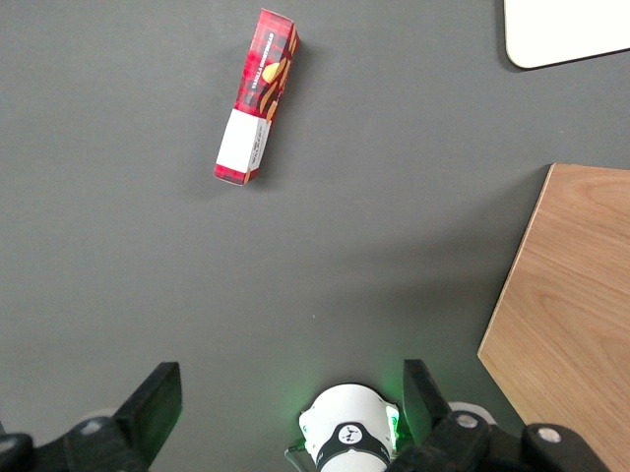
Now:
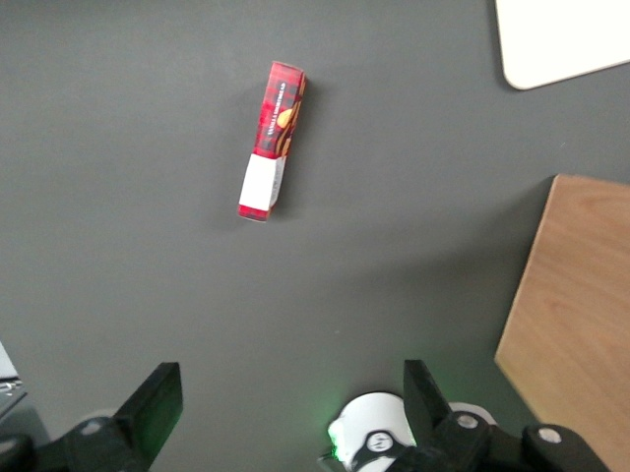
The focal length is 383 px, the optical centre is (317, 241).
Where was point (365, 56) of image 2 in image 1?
[362, 20]
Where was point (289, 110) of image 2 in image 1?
[276, 64]
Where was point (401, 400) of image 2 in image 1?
[375, 393]
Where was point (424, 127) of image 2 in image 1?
[419, 101]
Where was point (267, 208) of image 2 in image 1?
[245, 171]
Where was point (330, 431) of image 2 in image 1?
[300, 422]
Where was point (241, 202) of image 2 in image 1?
[218, 161]
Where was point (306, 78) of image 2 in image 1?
[298, 36]
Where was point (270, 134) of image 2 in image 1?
[253, 88]
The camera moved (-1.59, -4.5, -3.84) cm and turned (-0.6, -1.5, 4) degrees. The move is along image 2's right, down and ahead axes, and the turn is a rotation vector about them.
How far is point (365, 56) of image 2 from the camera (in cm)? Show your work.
Same point in image 1: (362, 20)
Lens distortion: small
Corrected for the turn = (362, 20) rotated by (0.6, 1.5, -4) degrees = (357, 11)
Parallax in y = 11 - 56 = -45 px
Pixels from centre = 11 - 241 = -230 px
Depth = (focal length * move down - pixels from centre * move ahead) / parallax = (383 * (-4.5) - (-230) * (-3.84)) / (-45) = (-1723.5 - 883.2) / (-45) = -2606.7 / (-45) = 57.9 cm
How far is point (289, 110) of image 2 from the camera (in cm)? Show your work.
Same point in image 1: (276, 64)
Lens distortion: small
Corrected for the turn = (276, 64) rotated by (0.6, 1.5, -4) degrees = (274, 63)
Parallax in y = 63 - 110 = -47 px
Pixels from centre = 63 - 241 = -178 px
Depth = (focal length * move down - pixels from centre * move ahead) / parallax = (383 * (-4.5) - (-178) * (-3.84)) / (-47) = (-1723.5 - 683.52) / (-47) = -2407.02 / (-47) = 51.2 cm
